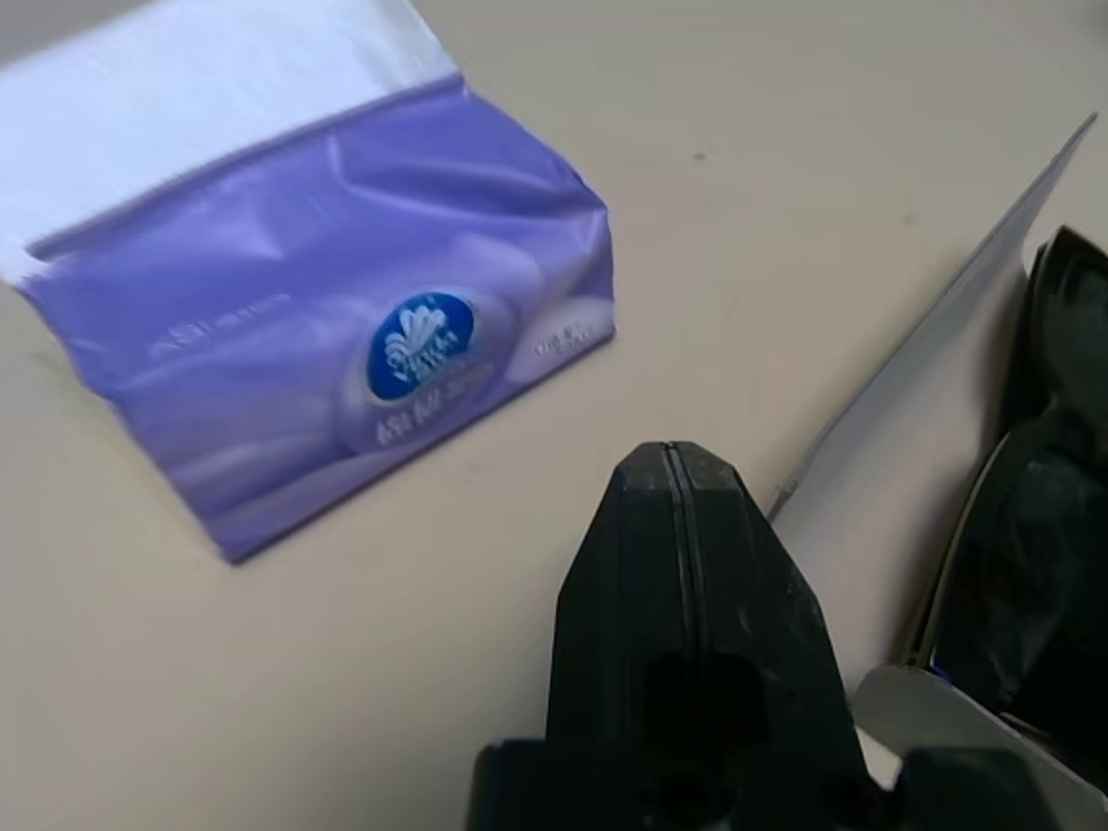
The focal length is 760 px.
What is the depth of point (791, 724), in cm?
6.6
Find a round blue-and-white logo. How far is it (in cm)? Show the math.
Position in the image: (425, 333)
Opposite edges: (367, 379), (465, 302)
Span in pixels = sqrt((465 - 367)^2 + (379 - 302)^2) = 125 px
Real span ≈ 2.7 cm
Depth = focal length * real span / span in pixels = 760 * 2.7 / 125 = 16.4 cm
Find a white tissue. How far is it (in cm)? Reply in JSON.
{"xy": [297, 33], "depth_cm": 17.2}
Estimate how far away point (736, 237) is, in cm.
24.5
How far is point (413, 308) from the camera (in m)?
0.160
